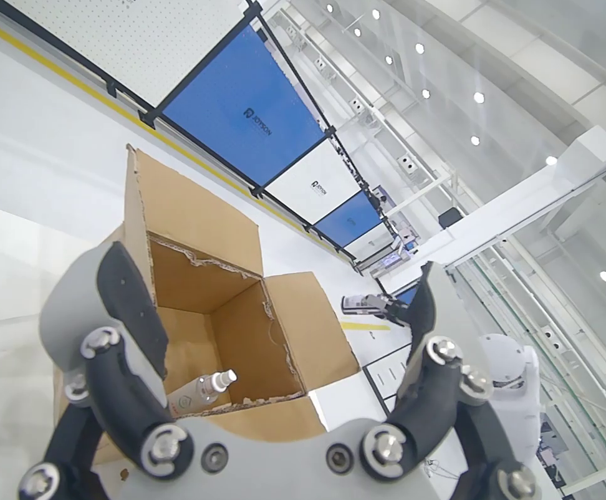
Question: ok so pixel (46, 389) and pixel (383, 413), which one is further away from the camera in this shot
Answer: Pixel (383, 413) sits farther back.

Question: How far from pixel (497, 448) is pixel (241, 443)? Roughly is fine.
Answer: Straight line: 6 centimeters.

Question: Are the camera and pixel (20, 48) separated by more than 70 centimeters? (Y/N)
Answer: Y

